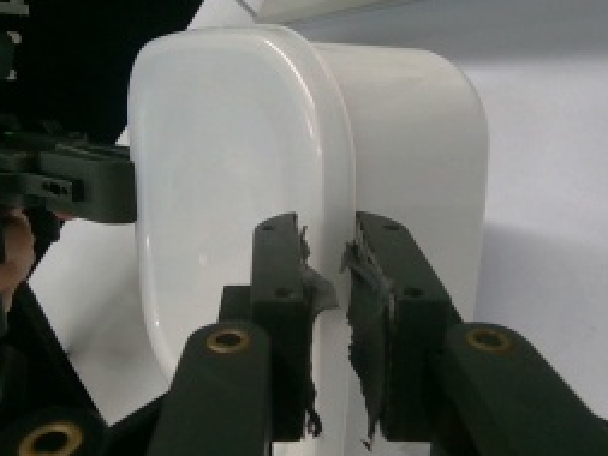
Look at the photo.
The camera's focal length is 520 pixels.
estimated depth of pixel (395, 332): 75 mm
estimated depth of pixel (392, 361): 76 mm
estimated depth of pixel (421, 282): 79 mm
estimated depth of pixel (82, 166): 191 mm
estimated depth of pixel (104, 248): 407 mm
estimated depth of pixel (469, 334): 71 mm
